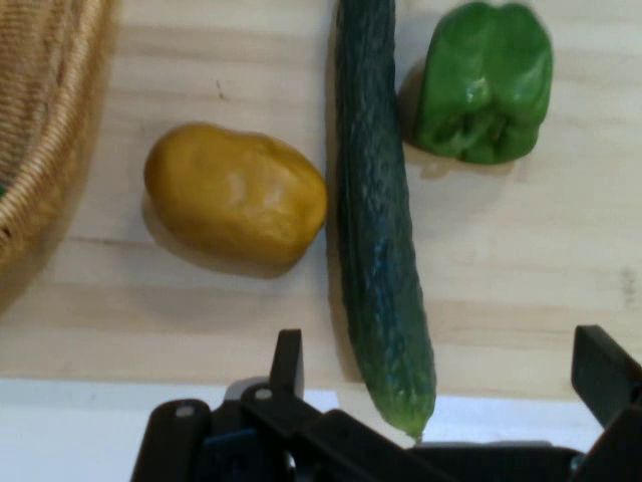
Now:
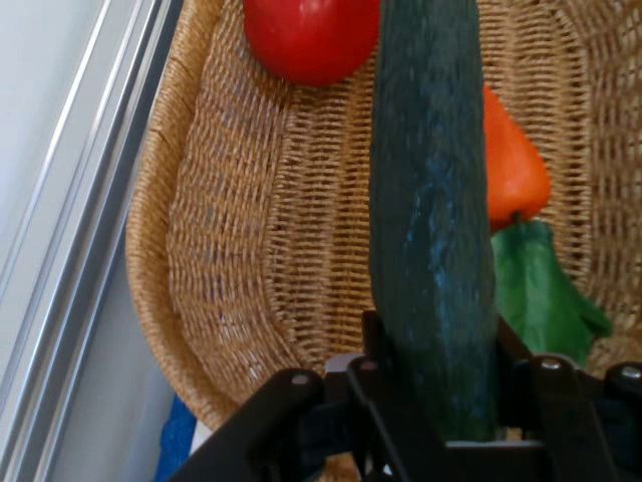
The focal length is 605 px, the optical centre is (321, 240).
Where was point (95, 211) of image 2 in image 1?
out of view
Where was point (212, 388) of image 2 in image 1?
out of view
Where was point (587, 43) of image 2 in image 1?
out of view
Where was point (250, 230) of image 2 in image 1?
out of view
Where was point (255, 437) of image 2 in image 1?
on the gripper
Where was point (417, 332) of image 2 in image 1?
moved
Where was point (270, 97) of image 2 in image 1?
out of view
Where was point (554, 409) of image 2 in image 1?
on the gripper
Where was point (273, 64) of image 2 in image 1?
out of view
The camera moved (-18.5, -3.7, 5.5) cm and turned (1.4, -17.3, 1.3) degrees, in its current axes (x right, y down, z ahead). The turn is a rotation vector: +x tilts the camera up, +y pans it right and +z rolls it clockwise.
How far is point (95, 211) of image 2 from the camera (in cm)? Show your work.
In image 1: out of view, so can't triangulate
Estimated depth ≈ 39.0 cm
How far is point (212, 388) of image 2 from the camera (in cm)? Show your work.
In image 1: out of view, so can't triangulate
Estimated depth ≈ 27.5 cm
